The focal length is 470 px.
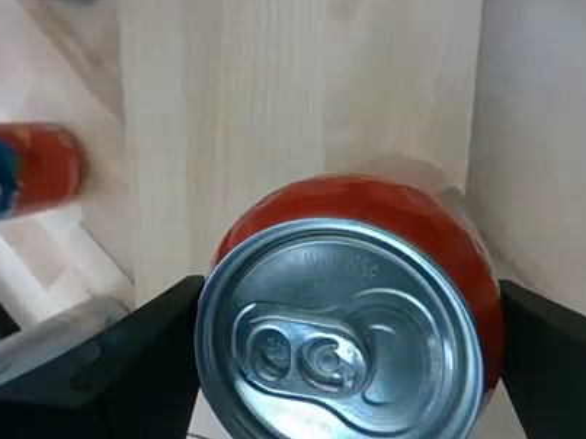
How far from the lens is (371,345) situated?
0.084 metres

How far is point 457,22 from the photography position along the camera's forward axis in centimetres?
20.8

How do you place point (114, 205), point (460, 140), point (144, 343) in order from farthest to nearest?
point (114, 205)
point (460, 140)
point (144, 343)

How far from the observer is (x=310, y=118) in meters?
0.241

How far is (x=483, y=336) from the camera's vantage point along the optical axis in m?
0.079

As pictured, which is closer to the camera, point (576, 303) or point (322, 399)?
point (322, 399)

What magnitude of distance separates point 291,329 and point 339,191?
2.7 cm

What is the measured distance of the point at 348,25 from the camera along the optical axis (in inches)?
8.87

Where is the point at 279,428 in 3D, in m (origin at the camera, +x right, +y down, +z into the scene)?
(-0.002, 0.040, 0.092)

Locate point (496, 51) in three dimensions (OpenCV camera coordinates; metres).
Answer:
(0.108, -0.089, 0.244)

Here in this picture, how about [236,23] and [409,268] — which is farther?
[236,23]

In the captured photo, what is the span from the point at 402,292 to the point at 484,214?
20.4 cm

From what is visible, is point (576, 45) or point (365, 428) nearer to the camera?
point (365, 428)

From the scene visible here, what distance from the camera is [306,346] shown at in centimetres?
8.6

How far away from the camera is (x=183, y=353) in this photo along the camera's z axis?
8.7 cm

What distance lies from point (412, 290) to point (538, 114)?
0.682 ft

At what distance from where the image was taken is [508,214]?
25.8 centimetres

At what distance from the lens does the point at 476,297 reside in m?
0.080

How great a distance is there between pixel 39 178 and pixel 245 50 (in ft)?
0.561

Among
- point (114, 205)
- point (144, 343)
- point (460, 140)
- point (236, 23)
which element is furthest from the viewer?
point (114, 205)

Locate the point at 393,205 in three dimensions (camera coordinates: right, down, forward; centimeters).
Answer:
(1.8, -0.3, 8.5)
